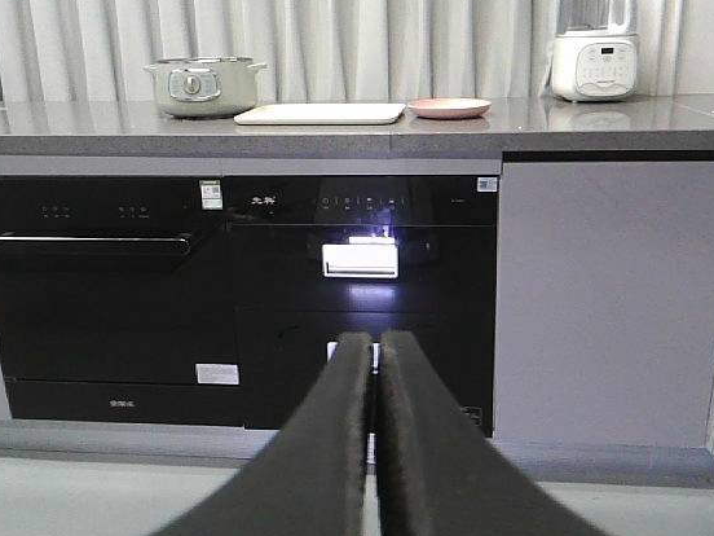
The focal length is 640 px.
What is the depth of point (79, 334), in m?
1.527
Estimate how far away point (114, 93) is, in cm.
203.0
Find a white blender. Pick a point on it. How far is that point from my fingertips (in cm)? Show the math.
Where the fingertips would meet: pixel (377, 381), depth ≈ 12.0 cm
White blender: pixel (596, 31), depth ≈ 164.4 cm
Forward = object depth - fingertip depth = 164.4 - 12.0 = 152.4 cm
Right of the fingertips ≈ 56.0 cm
Down from the fingertips ≈ -51.5 cm
Distance = √(forward² + right² + down²) = √(152.4² + 56.0² + (-51.5)²) = 170.3 cm
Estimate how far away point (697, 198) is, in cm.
128.7
